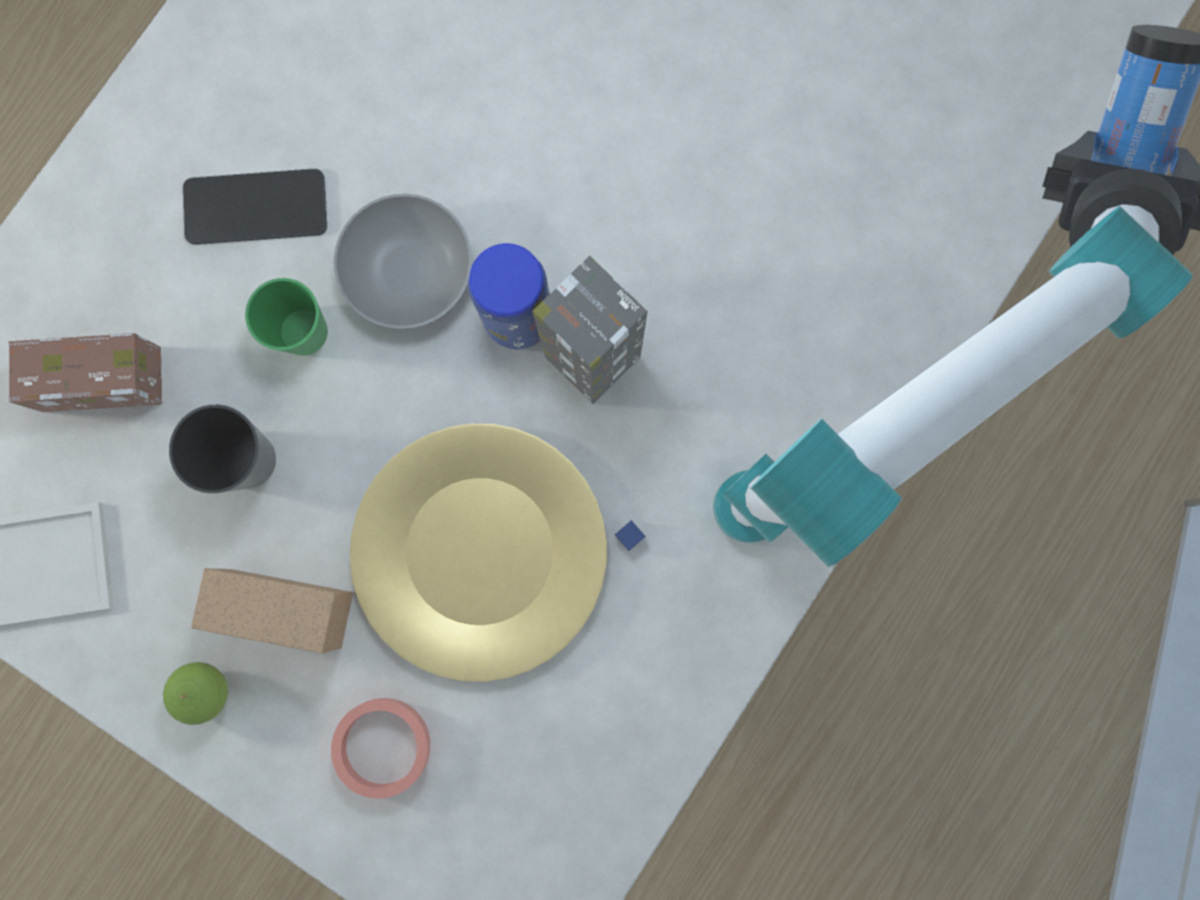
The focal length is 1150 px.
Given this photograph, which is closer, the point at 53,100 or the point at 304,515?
the point at 304,515

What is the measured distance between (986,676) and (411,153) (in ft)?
4.612

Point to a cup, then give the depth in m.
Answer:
(220, 451), 1.198 m

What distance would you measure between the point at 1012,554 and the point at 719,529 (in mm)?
1080

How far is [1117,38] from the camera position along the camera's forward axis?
125.2 cm

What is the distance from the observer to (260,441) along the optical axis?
1.115 m

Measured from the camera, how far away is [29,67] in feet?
7.164

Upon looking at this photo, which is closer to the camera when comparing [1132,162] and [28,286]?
[1132,162]

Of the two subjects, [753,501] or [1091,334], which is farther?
[753,501]

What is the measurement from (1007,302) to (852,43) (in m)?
1.009

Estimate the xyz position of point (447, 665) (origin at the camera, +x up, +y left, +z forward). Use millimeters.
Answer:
(-219, 155, 1163)

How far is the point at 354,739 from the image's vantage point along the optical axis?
117.1 centimetres

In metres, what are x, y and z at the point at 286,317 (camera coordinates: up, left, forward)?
(0.141, 0.333, 1.216)

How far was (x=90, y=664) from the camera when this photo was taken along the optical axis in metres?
1.181

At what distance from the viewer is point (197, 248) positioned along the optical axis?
4.035ft

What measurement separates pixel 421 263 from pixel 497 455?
0.733ft

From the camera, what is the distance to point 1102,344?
2114 mm

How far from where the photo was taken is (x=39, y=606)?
3.886ft
